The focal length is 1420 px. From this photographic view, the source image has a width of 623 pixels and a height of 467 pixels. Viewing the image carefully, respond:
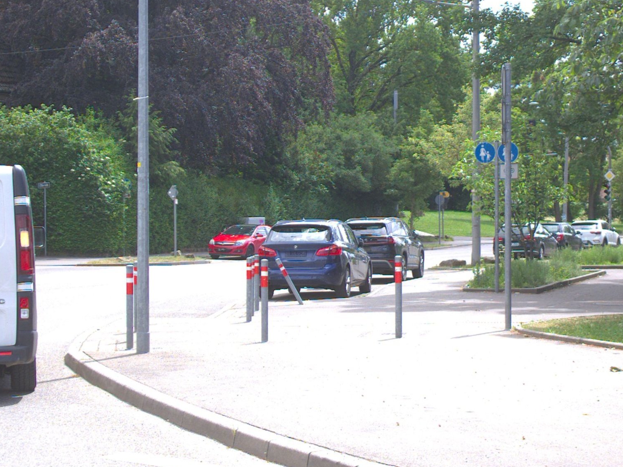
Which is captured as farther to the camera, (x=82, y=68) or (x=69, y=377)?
(x=82, y=68)

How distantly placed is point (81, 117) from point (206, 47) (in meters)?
11.9

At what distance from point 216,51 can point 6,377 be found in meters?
50.1

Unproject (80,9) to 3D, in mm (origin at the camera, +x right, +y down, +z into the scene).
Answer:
(-9778, -9413, 59968)

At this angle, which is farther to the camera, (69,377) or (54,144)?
(54,144)

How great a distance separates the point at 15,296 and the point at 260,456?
130 inches

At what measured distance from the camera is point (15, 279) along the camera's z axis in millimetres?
11154

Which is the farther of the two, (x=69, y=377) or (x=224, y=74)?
(x=224, y=74)

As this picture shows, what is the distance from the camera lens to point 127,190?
182 feet

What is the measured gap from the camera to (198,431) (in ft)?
32.1

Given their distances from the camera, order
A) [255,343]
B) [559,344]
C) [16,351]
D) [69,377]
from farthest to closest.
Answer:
[255,343], [559,344], [69,377], [16,351]

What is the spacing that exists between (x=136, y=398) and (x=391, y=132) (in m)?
66.5

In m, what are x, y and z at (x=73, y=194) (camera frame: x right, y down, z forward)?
(-9.11, -1.49, 54.26)

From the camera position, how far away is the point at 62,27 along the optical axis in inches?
2469

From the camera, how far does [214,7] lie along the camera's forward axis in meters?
66.9

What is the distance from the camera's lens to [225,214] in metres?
63.3

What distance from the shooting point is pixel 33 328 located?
11.1 metres

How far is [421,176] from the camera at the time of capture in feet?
246

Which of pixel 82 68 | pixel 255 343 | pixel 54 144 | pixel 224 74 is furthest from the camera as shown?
pixel 224 74

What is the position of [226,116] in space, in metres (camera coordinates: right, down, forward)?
(-3.66, -5.03, 61.36)

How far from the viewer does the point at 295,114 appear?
68232 mm

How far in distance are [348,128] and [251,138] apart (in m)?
16.6

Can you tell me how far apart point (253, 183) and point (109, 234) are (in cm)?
1345
